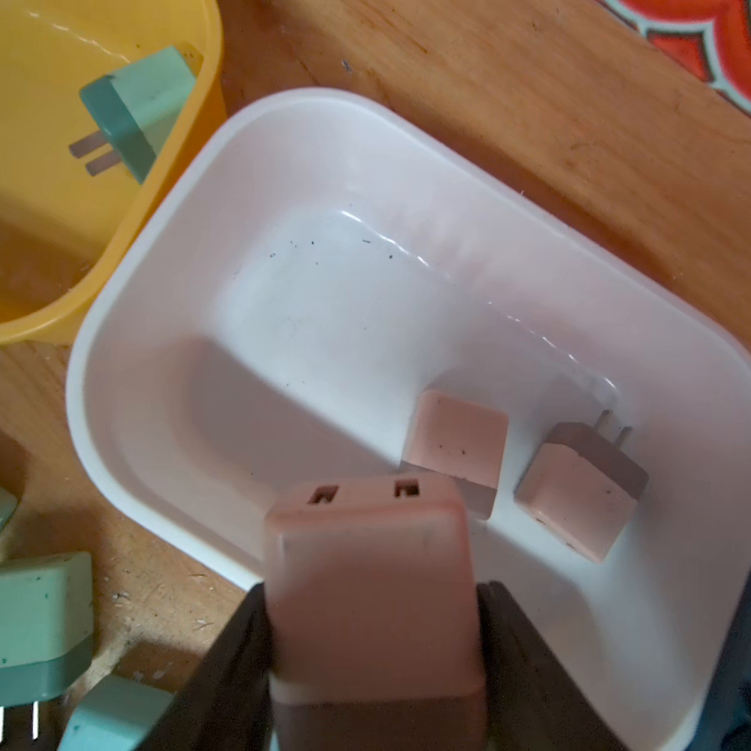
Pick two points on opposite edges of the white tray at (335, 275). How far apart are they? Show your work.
Actual span ≈ 24.5 cm
Edges: (137, 239), (734, 607)
Apparent span = √((734 − 137)² + (607 − 239)²) = 701 px
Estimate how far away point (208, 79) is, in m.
0.158
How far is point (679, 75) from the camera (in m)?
0.265
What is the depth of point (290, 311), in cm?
21.1
